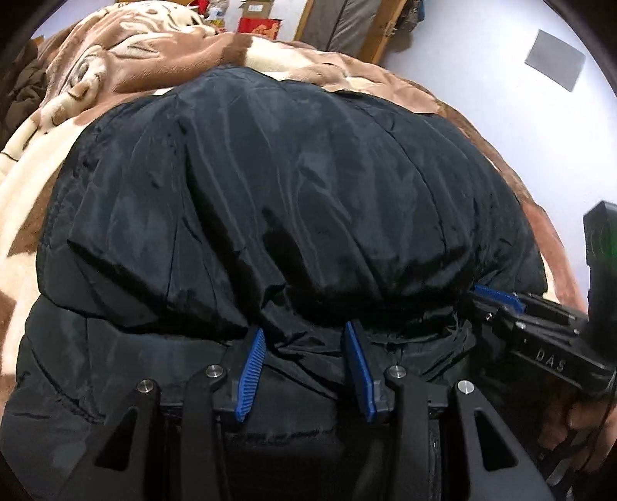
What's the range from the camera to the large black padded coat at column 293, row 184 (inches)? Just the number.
4.3

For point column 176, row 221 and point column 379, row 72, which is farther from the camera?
point column 379, row 72

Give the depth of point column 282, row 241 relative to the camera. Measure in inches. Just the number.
4.1

